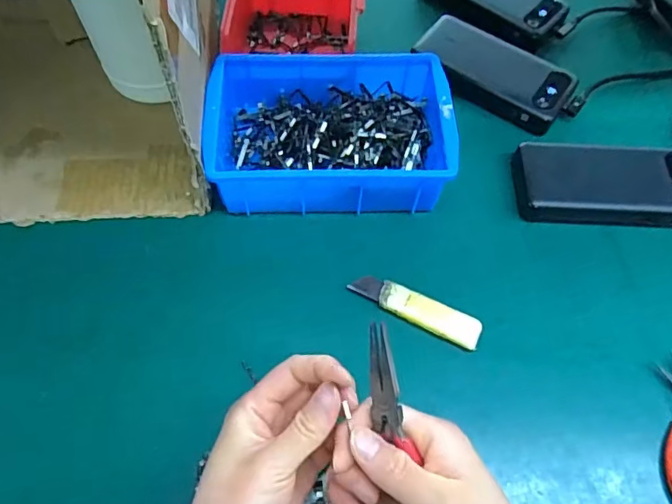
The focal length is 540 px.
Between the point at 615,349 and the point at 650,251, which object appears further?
the point at 650,251

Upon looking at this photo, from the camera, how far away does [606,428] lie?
39.2 centimetres

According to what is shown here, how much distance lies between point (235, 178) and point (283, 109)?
0.116 meters

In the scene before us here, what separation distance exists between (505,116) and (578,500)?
0.346 meters

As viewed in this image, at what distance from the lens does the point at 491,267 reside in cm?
45.6

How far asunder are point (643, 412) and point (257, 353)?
0.978ft

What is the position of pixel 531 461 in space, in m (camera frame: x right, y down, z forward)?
(0.138, 0.148, 0.381)

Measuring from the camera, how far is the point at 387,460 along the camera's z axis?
27.3 centimetres

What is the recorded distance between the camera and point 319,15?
1.910ft

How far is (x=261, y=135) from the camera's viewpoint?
0.491 metres

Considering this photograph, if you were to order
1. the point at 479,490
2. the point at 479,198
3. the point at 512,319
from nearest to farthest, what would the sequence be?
the point at 479,490, the point at 512,319, the point at 479,198

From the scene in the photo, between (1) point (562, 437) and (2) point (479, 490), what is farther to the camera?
(1) point (562, 437)

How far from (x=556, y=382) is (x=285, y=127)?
31.3 centimetres

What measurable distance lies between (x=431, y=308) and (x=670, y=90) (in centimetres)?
38.4

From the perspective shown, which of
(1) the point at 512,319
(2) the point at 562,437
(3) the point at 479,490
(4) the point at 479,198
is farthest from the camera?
(4) the point at 479,198

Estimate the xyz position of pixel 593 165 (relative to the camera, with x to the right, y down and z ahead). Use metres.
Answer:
(0.221, -0.075, 0.462)

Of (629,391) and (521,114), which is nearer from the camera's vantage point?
(629,391)

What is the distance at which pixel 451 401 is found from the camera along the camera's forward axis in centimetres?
39.3

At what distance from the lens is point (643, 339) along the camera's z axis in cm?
42.1

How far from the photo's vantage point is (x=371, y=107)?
47.8 cm

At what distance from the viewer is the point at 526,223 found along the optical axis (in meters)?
0.474

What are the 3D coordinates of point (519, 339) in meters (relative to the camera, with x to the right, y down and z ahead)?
(0.144, 0.068, 0.421)

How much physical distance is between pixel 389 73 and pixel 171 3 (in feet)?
0.689
